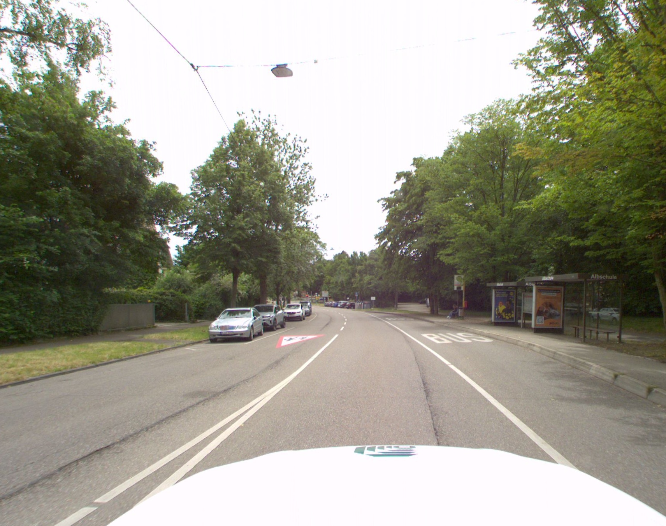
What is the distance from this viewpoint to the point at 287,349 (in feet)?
41.4

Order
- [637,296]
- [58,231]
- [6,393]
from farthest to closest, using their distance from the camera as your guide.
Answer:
1. [637,296]
2. [58,231]
3. [6,393]

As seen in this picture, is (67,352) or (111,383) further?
(67,352)

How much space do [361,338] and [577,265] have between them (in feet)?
52.2

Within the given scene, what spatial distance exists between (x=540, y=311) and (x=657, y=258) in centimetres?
566

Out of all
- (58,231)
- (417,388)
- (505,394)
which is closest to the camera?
(505,394)

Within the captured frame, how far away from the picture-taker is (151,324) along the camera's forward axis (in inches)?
896

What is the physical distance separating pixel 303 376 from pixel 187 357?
528 centimetres

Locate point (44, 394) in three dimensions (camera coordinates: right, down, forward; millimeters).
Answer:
(-5208, 2423, 7457)

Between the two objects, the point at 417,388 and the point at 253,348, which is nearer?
the point at 417,388

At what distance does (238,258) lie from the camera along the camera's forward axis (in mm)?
22990

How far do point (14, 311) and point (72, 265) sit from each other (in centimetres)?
232

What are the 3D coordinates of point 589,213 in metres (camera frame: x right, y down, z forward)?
(8.69, -1.68, 11.93)

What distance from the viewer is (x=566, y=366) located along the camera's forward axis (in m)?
7.67

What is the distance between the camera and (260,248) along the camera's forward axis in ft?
79.5

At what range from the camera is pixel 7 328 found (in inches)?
535

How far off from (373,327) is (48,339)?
14.6 meters

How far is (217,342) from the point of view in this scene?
1604 centimetres

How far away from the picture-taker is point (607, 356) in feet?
27.3

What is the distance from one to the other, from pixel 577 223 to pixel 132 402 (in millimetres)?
22932

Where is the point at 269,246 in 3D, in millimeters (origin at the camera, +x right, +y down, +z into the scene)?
(-3583, -913, 23711)

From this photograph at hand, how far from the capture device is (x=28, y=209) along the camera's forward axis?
14.6m

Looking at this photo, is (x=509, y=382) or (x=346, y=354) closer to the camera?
(x=509, y=382)
